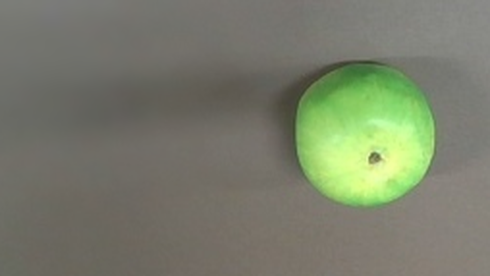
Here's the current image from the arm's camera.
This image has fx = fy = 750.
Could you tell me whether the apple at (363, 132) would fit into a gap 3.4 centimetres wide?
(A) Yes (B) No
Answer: (B)
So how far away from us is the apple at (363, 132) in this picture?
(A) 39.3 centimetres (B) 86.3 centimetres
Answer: (A)
